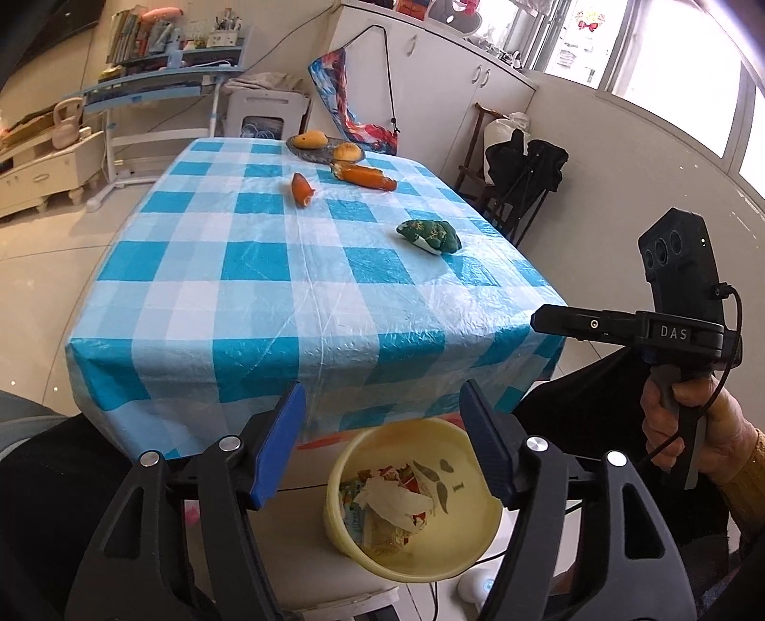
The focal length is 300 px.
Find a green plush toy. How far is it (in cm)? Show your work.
Position in the image: (429, 234)
Opposite edges: (400, 236), (460, 238)
Size in the image = √((460 - 400)² + (238 - 236)²) = 60 px
Real size ≈ 6.7 cm
Depth = focal length · real size / size in the image = 300 · 6.7 / 60 = 33.5 cm
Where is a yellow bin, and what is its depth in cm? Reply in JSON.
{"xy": [471, 525], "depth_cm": 32.4}
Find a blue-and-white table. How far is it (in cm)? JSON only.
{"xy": [268, 296], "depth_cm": 19.9}
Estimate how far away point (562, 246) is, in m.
1.253
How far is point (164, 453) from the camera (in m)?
0.171
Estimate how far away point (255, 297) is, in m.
0.194
